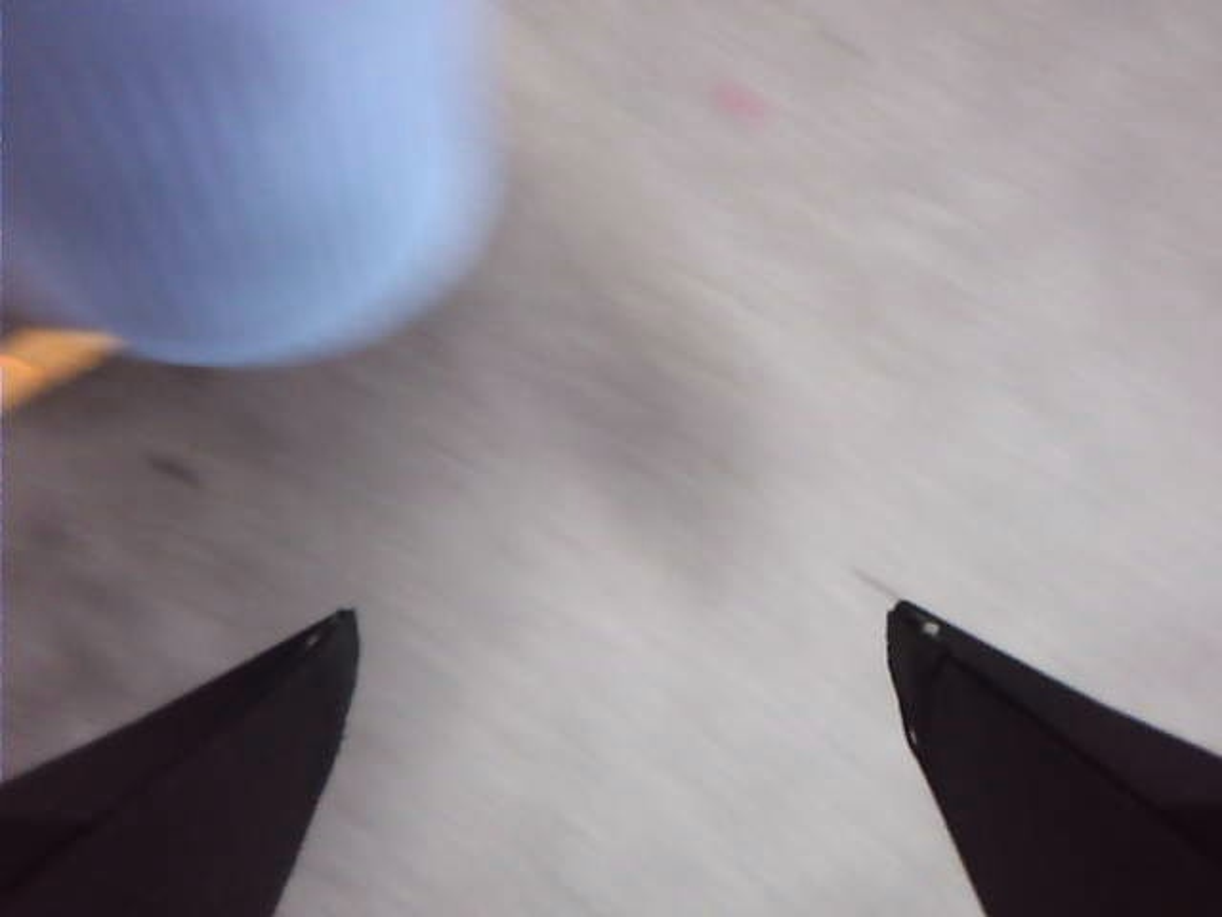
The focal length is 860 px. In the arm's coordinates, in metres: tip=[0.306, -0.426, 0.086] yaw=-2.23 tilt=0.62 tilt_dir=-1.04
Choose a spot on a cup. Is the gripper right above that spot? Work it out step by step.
Cup: pixel (231, 170)
Spot straight below the gripper: (548, 638)
Gap right in the picture ~ -0.055 m
Gap up in the picture ~ 0.051 m
Picture right, in the arm's axes = (cos(yaw), sin(yaw)) = (cos(-2.23), sin(-2.23)) = (-0.612, -0.790)
Picture up, in the arm's axes = (-sin(yaw), cos(yaw)) = (0.790, -0.612)
Move = gap right * picture right + gap up * picture up = -0.055 * (-0.612, -0.790) + 0.051 * (0.790, -0.612) = (0.074, 0.012) m
New position = tip + move = (0.306, -0.426) + (0.074, 0.012) = (0.380, -0.414) m
Length of the move = sqrt(0.074**2 + 0.012**2) = 0.075 m
Lined up (within 0.02 m)? 0.075 >= 0.02, so no
